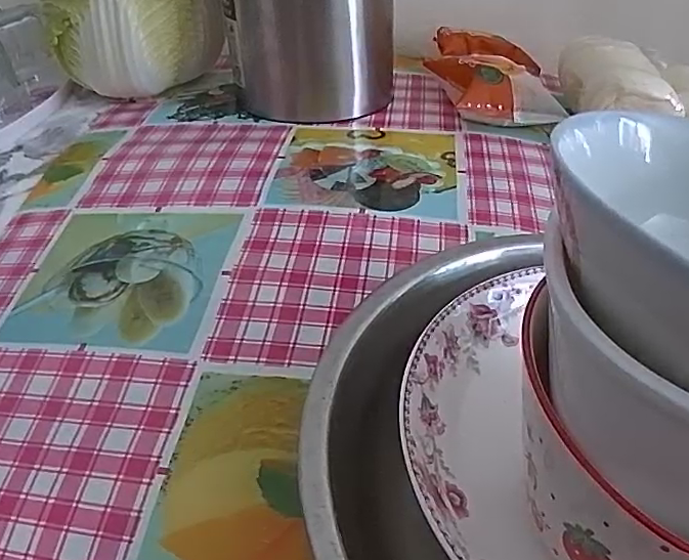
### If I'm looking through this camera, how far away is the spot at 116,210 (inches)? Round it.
15 inches.

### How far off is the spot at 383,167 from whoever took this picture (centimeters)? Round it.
41 centimeters.

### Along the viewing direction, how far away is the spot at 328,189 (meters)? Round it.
0.39 meters.

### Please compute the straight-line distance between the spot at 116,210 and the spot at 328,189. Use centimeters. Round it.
13 centimeters.

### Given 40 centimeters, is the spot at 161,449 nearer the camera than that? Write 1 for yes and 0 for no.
1

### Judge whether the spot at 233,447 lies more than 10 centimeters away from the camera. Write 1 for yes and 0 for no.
1

